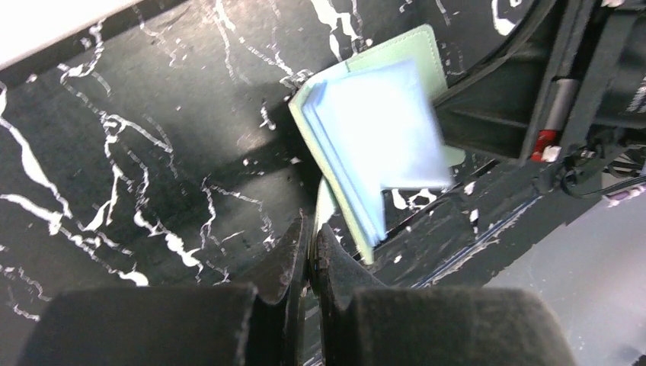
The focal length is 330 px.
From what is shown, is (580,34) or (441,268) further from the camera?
(441,268)

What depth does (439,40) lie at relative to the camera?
252 millimetres

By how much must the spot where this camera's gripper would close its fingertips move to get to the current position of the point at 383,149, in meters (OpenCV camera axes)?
(0.044, -0.041, 0.055)

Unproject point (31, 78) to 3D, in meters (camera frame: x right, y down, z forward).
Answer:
(-0.147, -0.055, 0.168)

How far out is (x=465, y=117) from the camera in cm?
21.0

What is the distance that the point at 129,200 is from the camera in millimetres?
200

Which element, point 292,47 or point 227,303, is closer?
point 227,303

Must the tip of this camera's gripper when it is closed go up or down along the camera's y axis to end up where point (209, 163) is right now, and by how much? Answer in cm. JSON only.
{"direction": "up", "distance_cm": 3.2}

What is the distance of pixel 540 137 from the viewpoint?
19.0 cm

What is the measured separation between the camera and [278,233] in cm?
24.3

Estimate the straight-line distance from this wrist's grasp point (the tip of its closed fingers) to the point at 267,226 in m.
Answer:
0.096

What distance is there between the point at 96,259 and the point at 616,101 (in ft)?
1.012

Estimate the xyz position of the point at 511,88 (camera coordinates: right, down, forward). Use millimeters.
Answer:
(112, -56, 188)

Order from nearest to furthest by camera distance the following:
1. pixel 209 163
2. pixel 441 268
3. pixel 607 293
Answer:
pixel 209 163
pixel 441 268
pixel 607 293

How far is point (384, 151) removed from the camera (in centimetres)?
20.5

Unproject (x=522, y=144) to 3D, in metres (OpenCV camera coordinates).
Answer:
(0.123, -0.025, 0.194)

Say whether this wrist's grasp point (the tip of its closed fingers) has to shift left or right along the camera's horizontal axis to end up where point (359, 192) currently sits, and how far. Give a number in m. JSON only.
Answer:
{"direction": "right", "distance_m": 0.025}

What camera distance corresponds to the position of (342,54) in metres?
0.227

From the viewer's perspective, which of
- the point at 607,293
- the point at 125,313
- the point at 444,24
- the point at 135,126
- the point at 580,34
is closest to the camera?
the point at 125,313

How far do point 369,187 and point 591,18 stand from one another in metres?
0.136

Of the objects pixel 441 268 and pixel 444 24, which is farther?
pixel 441 268

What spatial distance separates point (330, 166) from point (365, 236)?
0.152ft

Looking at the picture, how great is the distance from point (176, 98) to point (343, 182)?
0.368 ft

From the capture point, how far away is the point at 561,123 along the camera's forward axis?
0.596 ft

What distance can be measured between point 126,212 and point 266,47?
134mm

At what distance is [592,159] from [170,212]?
415mm

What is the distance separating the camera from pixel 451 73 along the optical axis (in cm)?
26.4
